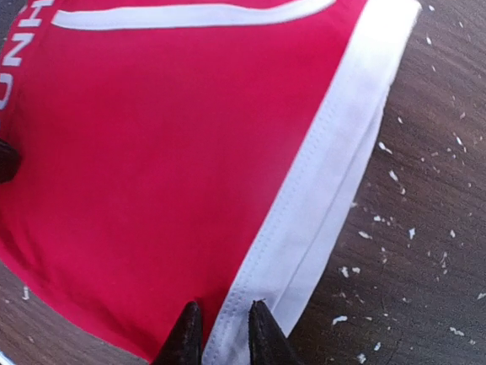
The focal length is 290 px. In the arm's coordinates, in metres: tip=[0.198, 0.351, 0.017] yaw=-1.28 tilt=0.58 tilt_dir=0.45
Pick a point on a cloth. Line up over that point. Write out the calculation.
Cloth: pixel (187, 105)
Going straight down, the gripper lands at: (225, 312)
Error right in the image ≈ -0.013 m
Error up in the image ≈ 0.077 m
Image right, in the arm's axes = (cos(yaw), sin(yaw)) = (cos(-1.28), sin(-1.28)) = (0.287, -0.958)
Image up, in the arm's axes = (-sin(yaw), cos(yaw)) = (0.958, 0.287)
Move = error right × image right + error up × image up = -0.013 × (0.287, -0.958) + 0.077 × (0.958, 0.287) = (0.070, 0.035) m
Goal = tip + move = (0.198, 0.351) + (0.070, 0.035) = (0.268, 0.386) m
Length of the move = √(0.070² + 0.035²) = 0.078 m
Lined up before moving (within 0.02 m)? 0.078 ≥ 0.02, so no
